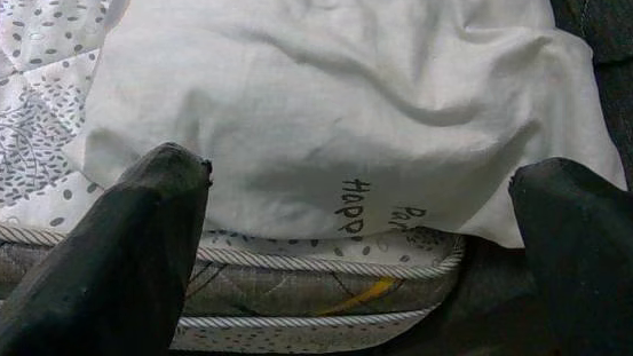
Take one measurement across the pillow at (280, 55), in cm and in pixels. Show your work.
True size ~ 31.0 cm
Edge pixels: (103, 49), (589, 66)
Apparent size = sqrt((589 - 103)**2 + (66 - 49)**2) = 486 px
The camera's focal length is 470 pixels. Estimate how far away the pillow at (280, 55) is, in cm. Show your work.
Distance = focal length * true size / apparent size = 470 * 31.0 / 486 = 30.0 cm
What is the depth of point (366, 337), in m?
0.461
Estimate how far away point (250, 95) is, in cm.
27.9
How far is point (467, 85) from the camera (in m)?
0.272
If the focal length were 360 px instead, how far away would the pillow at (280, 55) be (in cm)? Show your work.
Distance = focal length * true size / apparent size = 360 * 31.0 / 486 = 23.0 cm
